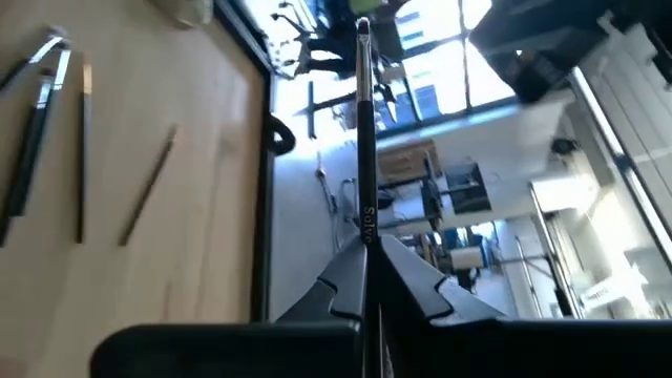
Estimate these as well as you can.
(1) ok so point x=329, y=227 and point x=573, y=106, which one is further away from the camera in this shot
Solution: point x=573, y=106
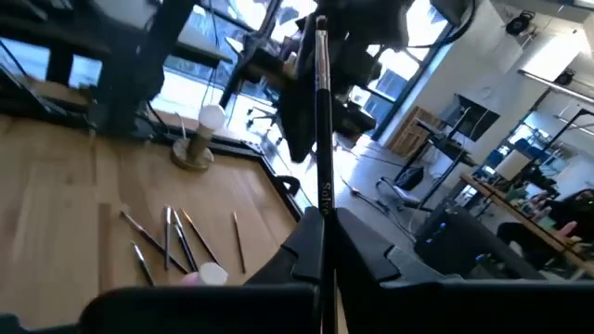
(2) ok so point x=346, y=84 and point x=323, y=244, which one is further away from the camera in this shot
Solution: point x=346, y=84
